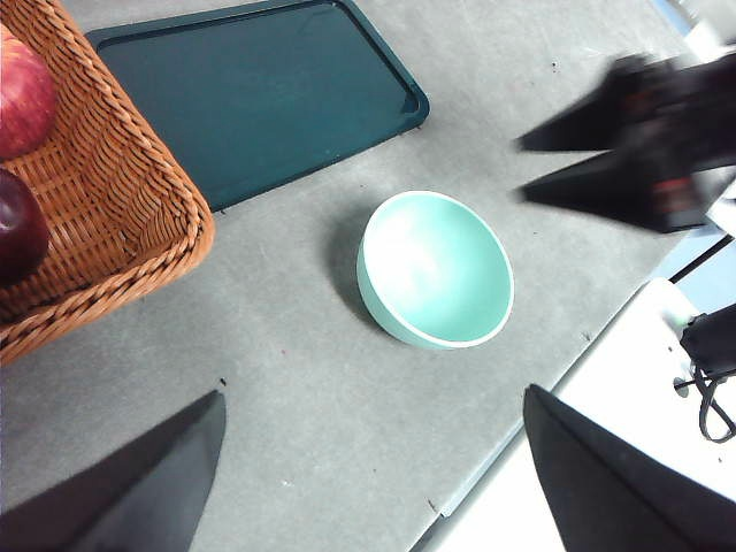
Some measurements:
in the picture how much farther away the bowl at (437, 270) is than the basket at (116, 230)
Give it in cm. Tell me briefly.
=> Around 10.8 cm, I think.
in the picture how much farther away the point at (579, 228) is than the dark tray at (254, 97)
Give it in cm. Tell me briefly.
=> Around 10.9 cm, I think.
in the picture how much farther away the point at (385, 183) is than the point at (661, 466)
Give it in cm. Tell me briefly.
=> Around 36.5 cm, I think.
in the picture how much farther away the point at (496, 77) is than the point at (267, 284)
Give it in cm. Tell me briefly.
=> Around 21.8 cm, I think.
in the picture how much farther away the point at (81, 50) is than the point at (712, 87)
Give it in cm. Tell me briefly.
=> Around 5.5 cm, I think.
